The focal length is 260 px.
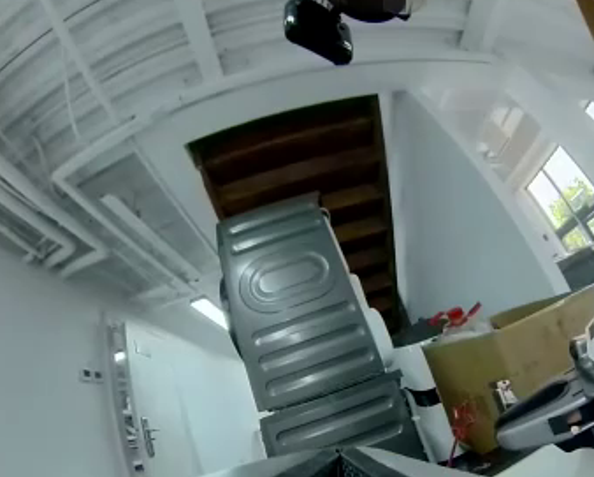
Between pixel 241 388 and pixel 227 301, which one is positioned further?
pixel 241 388

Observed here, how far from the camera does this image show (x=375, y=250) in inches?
90.10

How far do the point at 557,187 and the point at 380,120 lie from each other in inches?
110.39

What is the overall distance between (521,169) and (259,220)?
322.3 cm

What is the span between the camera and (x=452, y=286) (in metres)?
1.632

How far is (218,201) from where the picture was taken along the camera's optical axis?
1.875 m

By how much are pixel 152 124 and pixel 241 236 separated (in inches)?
33.69

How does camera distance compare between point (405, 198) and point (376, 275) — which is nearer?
point (405, 198)

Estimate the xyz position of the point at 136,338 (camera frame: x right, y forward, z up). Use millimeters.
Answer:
(-1515, 2204, -832)

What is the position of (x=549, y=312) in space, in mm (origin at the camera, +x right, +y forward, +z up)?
(722, 539, -169)

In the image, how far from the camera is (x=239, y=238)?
115.2cm

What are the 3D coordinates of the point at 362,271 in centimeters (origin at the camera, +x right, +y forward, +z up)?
(58.2, 230.8, -28.6)

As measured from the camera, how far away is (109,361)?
73.72 inches

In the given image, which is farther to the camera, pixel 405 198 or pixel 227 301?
pixel 405 198

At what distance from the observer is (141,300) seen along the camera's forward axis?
8.380ft

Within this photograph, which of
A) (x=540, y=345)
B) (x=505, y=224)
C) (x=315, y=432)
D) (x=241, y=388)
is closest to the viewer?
(x=540, y=345)

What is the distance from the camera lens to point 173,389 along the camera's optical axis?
2.373 m

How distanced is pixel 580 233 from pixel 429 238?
2.912m

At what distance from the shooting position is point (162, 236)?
83.26 inches

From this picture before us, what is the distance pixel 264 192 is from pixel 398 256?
1.315m

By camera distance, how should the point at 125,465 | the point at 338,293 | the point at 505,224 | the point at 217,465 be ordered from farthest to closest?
the point at 217,465, the point at 125,465, the point at 505,224, the point at 338,293

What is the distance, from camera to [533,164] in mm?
2517

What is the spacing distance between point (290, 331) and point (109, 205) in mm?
1500
